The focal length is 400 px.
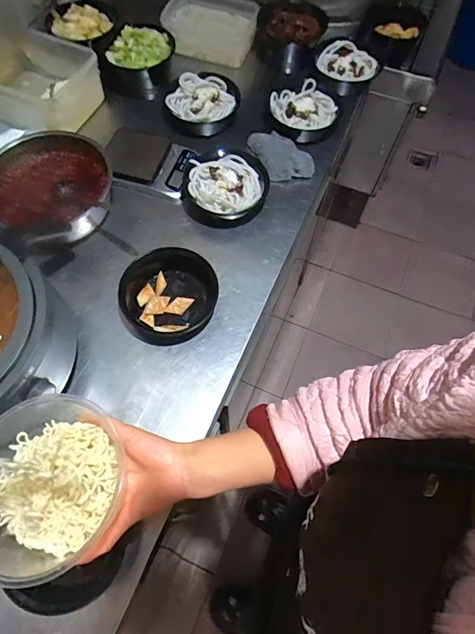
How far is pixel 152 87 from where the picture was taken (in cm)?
98.5

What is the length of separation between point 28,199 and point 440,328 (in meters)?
1.707

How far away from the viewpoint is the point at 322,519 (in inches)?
11.12

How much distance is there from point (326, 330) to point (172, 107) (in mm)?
1114

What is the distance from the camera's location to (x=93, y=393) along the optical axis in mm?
671

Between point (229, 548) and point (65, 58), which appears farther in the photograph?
point (229, 548)

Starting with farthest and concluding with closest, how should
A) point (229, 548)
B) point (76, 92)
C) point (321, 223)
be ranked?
1. point (321, 223)
2. point (229, 548)
3. point (76, 92)

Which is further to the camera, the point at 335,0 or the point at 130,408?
the point at 335,0

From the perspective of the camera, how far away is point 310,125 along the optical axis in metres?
0.942

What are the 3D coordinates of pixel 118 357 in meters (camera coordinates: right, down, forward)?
(-0.212, 0.072, 0.711)

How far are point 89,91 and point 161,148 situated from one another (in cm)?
21.4

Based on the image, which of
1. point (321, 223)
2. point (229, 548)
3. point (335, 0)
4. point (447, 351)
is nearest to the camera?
point (447, 351)

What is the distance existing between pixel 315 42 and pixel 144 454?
108.9 centimetres

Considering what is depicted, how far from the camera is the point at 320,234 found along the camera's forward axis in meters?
1.866

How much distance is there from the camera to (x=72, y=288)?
780mm

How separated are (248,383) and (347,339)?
1.590 feet

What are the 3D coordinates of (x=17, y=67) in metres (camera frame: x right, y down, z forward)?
(-0.553, -0.627, 1.000)

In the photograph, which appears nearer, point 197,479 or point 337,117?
point 197,479

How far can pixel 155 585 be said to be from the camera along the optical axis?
1233 mm

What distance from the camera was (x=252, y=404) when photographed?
60.66 inches

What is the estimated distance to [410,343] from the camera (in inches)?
70.95

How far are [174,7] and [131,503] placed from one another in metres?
1.194

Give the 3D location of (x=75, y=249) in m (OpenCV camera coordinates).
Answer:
(-0.328, -0.136, 0.803)
